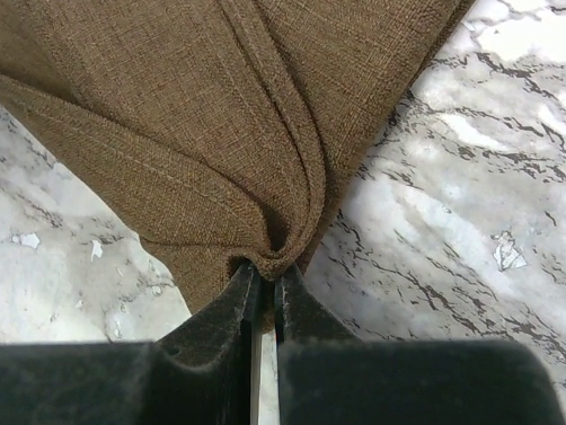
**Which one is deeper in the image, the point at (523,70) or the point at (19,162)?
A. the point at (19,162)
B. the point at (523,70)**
A

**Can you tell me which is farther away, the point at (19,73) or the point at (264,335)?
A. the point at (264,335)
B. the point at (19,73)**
B

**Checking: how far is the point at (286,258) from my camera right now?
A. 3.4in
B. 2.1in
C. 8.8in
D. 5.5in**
D

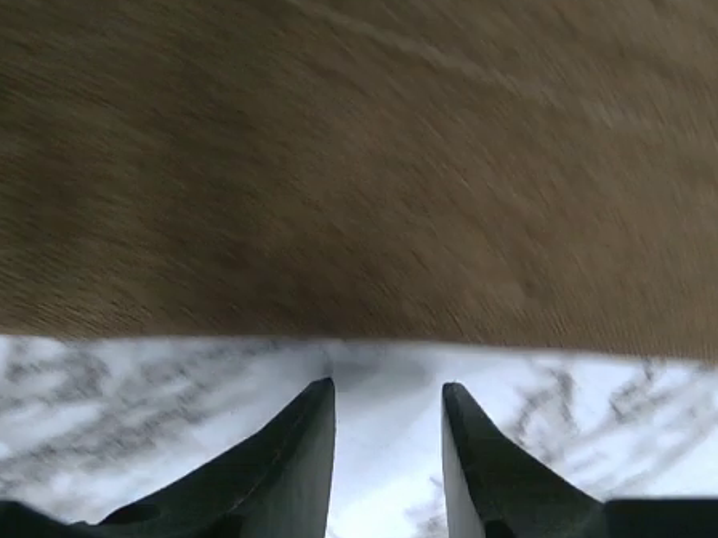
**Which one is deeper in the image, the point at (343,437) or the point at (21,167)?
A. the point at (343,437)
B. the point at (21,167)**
A

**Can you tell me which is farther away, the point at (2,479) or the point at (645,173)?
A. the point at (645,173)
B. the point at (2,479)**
B

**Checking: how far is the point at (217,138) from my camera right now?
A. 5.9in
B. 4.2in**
B

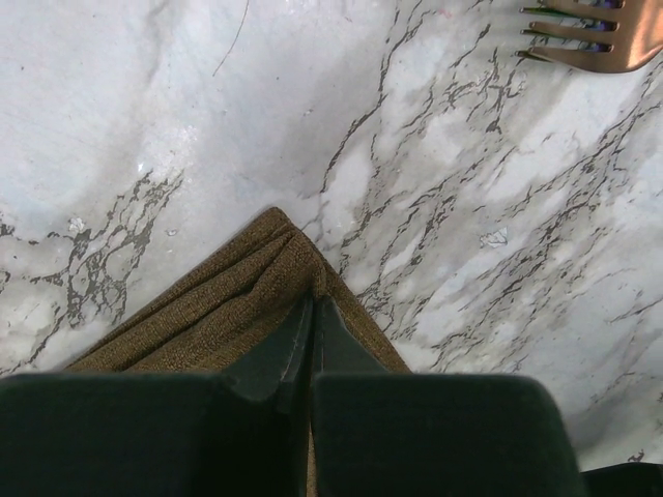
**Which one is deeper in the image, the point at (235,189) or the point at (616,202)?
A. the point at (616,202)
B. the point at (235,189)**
A

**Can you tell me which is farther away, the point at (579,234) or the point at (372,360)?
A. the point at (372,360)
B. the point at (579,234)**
B

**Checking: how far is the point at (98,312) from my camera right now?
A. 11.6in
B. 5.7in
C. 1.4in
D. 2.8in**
B

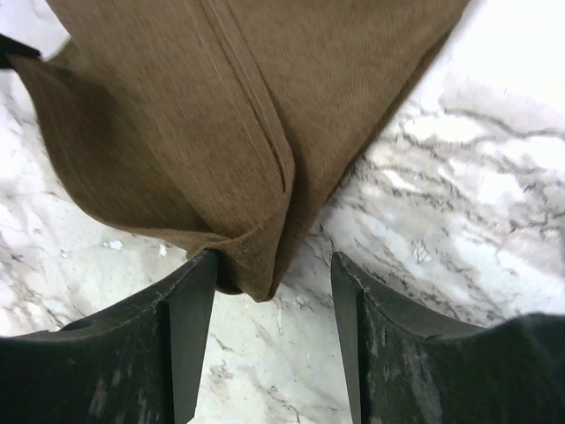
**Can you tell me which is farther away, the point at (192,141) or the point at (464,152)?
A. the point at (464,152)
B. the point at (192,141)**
B

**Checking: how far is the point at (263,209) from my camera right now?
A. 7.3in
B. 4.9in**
A

